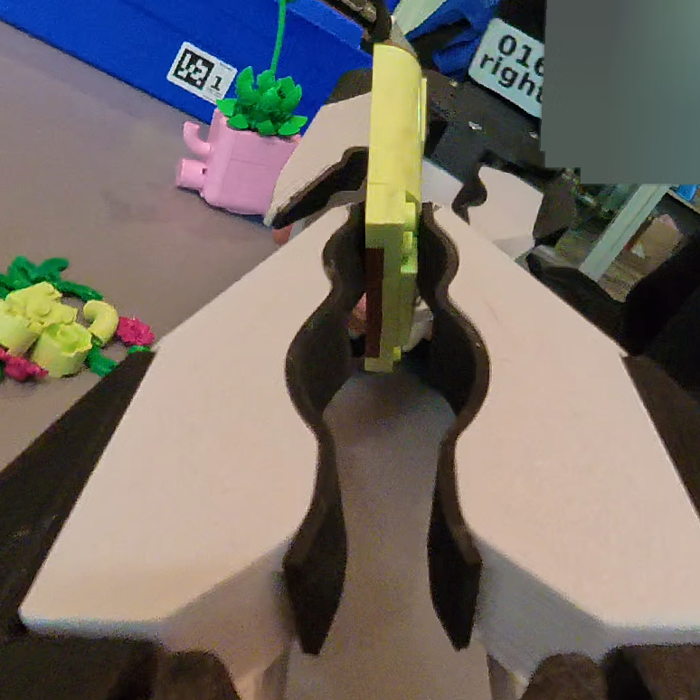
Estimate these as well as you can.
From the camera's point of view, how much farther is the spot at pixel (20, 31) than the spot at pixel (565, 391)? Roughly 38.6 cm farther from the camera.
From the camera's point of view, how much farther is the spot at pixel (566, 327) than the spot at pixel (47, 618)? Roughly 3.1 cm farther from the camera.
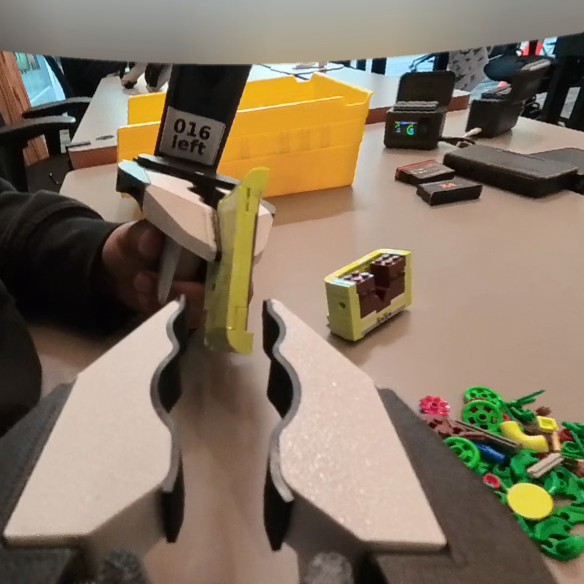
From the camera's point of view, how much farther is the spot at pixel (556, 147) than the spot at pixel (522, 426)? Roughly 41.3 cm farther from the camera.
From the camera's point of view, how much farther is the spot at pixel (7, 224) than the spot at pixel (152, 408)? Roughly 22.3 cm farther from the camera.
